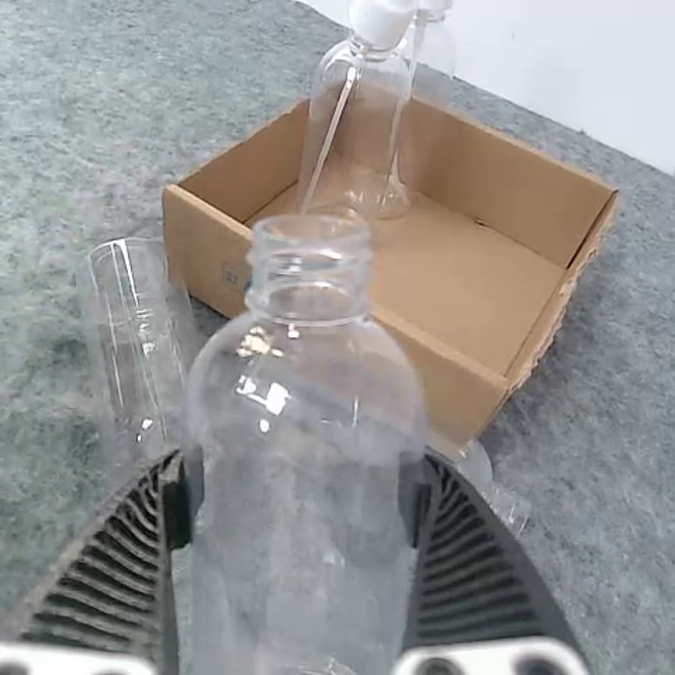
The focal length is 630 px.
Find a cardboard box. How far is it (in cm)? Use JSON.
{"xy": [478, 267], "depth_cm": 33.6}
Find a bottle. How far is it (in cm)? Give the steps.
Location: (363, 78)
Opposite edges: (311, 100), (399, 112)
Size in the image = √((399 - 311)² + (112 - 100)²) = 89 px
True size ≈ 4.0 cm
Depth = focal length × true size / size in the image = 630 × 4.0 / 89 = 28.3 cm
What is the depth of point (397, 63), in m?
0.259
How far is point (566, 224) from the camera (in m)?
0.332
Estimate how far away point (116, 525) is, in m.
0.100
